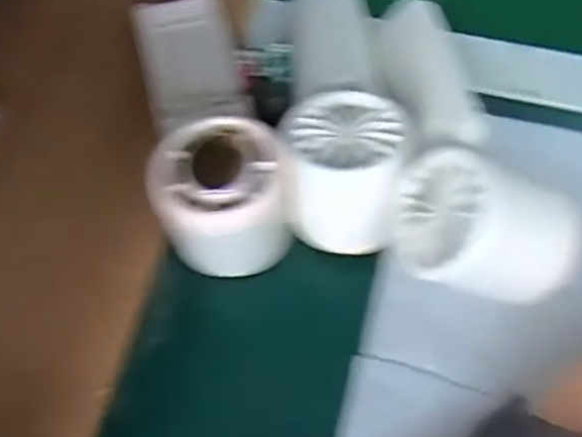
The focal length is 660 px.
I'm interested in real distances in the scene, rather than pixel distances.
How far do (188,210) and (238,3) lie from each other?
16.9 cm

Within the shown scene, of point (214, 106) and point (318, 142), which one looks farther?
point (214, 106)

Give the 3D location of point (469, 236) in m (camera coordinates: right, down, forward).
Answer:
(0.066, 0.007, 0.243)

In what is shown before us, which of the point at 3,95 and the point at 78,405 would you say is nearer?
the point at 78,405

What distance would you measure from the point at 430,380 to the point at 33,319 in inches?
7.04

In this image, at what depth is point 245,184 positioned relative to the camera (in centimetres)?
27.5

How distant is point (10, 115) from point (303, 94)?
0.155 m

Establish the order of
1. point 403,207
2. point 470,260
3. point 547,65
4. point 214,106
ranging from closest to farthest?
point 470,260
point 403,207
point 214,106
point 547,65

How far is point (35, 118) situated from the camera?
351 millimetres

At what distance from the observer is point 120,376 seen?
282 mm

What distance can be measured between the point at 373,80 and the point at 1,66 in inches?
8.03

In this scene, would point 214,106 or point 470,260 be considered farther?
point 214,106

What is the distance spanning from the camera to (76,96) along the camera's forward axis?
0.360 metres

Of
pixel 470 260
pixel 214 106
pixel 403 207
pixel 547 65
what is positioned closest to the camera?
pixel 470 260

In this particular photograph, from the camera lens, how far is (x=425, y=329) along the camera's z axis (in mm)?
284

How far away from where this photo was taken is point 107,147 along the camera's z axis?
350mm

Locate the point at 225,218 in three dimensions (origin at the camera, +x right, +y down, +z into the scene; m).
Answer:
(-0.027, 0.000, 0.274)

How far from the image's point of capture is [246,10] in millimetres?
383

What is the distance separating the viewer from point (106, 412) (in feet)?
0.896

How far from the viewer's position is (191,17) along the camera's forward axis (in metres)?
0.357

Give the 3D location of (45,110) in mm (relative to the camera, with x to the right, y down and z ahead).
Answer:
(-131, -58, 354)

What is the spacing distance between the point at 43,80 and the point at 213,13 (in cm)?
10.0

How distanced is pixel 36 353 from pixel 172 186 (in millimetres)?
99
